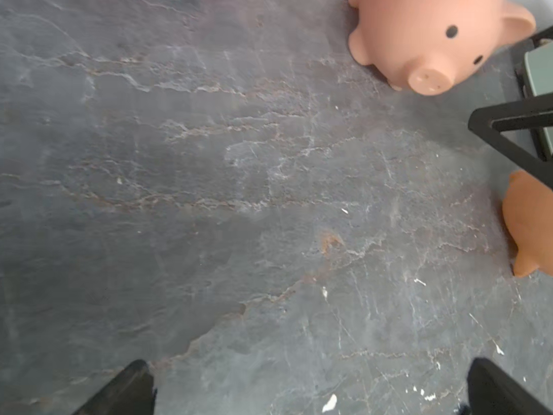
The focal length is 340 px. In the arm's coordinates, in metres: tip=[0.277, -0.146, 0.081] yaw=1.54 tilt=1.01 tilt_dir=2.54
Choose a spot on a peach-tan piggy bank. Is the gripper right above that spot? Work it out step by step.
Peach-tan piggy bank: at (439, 16)
Where the gripper would land: (196, 341)
Offset right in the image ≈ 0.114 m
Offset up in the image ≈ 0.180 m
Image right, in the arm's axes = (cos(yaw), sin(yaw)) = (cos(1.54), sin(1.54)) = (0.031, 1.000)
Image up, in the arm's axes = (-sin(yaw), cos(yaw)) = (-1.000, 0.031)
Move = offset right × image right + offset up × image up = 0.114 × (0.031, 1.000) + 0.180 × (-1.000, 0.031) = (-0.176, 0.120) m
New position = tip + move = (0.277, -0.146) + (-0.176, 0.120) = (0.101, -0.026) m
Distance to move = √((-0.176)² + 0.120²) = 0.213 m
Lined up (within 0.02 m)? 0.213 ≥ 0.02, so no
